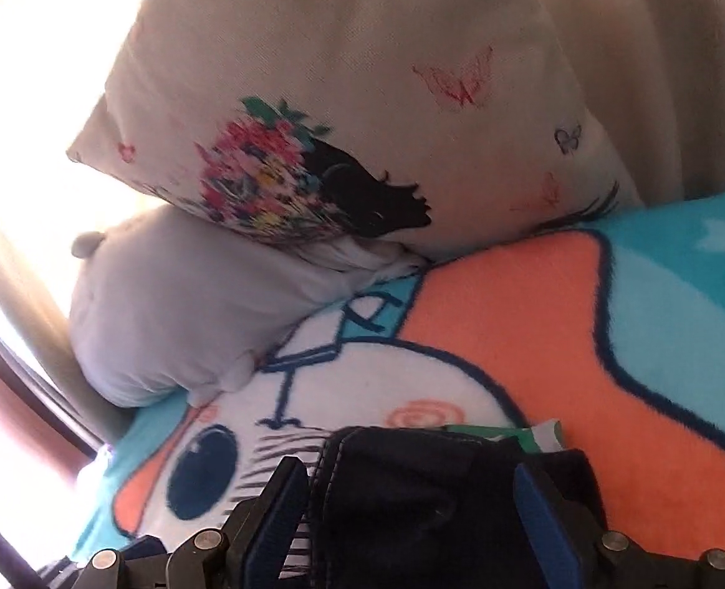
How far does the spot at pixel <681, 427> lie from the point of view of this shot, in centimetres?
10.4 cm

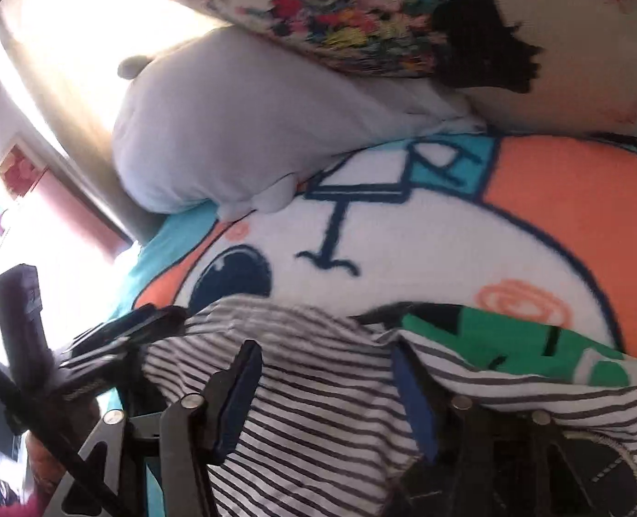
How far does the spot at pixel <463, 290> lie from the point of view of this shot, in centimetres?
11.9 cm

